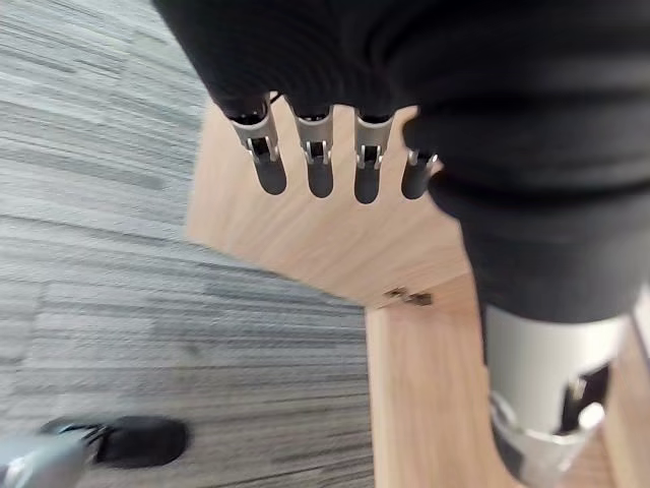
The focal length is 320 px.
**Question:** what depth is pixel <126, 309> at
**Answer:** 49.0 centimeters

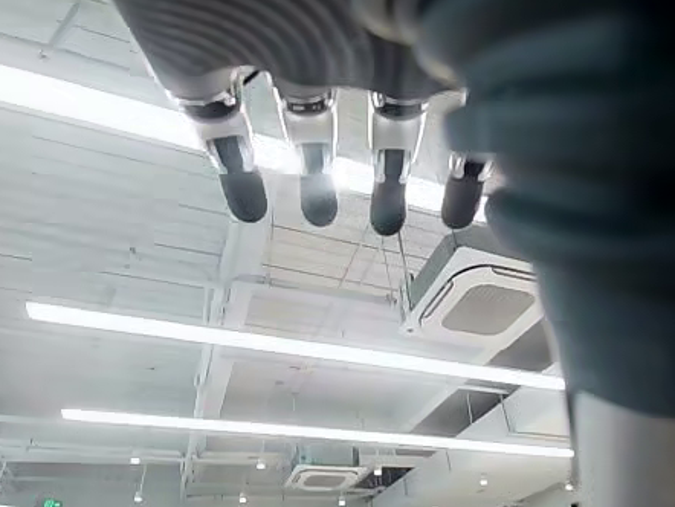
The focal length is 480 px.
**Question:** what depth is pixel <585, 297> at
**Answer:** 6.4 centimeters

